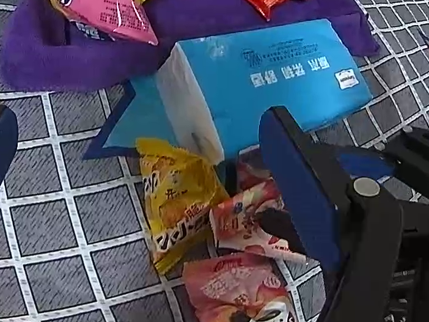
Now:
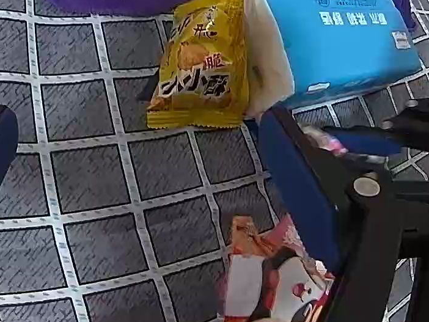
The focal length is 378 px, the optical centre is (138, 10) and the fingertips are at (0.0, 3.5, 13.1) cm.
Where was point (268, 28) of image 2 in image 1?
[197, 101]
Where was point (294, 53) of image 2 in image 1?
[223, 122]
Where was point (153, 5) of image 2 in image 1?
[92, 82]
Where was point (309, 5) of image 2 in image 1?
[239, 70]
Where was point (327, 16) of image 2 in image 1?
[259, 77]
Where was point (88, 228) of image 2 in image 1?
[44, 267]
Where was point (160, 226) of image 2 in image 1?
[105, 265]
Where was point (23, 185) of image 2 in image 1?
out of view
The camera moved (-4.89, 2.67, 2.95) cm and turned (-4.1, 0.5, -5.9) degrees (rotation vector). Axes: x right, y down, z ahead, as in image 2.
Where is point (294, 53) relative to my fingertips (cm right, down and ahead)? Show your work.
In image 1: (223, 122)
Lens distortion: too large to triangulate
Depth ≈ 19.8 cm
Right of the camera ≈ 8.8 cm
Down from the camera ≈ 2.4 cm
Offset = (right, down, depth) - fingertips = (8.8, 2.4, 19.8) - (0.0, 3.5, 13.1) = (8.8, -1.1, 6.7) cm
Would closing now pinch that exact spot? no
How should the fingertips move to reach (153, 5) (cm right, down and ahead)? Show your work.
In image 1: (92, 82)
Lens distortion: small
Corrected for the turn = (92, 82) rotated by (4.1, -0.5, 5.9) degrees = (83, 49)
Disparity in x = 83 - 153 = -70 px
Pixels from centre = 83 - 138 = -55 px
Depth = (focal length * move right - pixels from centre * move ahead) / disparity = (378 * (-4.89) - (-55) * 2.95) / (-70) = (-1848.42 - (-162.25)) / (-70) = -1686.17 / (-70) = 24.1 cm
Right of the camera = (x - centre x) * depth / focal length = (153 - 138) * 24.1 / 378 = 1.0 cm
Down from the camera = (y - centre y) * depth / focal length = (5 - 10) * 24.1 / 378 = -0.3 cm
Offset = (right, down, depth) - fingertips = (1.0, -0.3, 24.1) - (0.0, 3.5, 13.1) = (1.0, -3.8, 11.0) cm
Would closing now pinch that exact spot? no
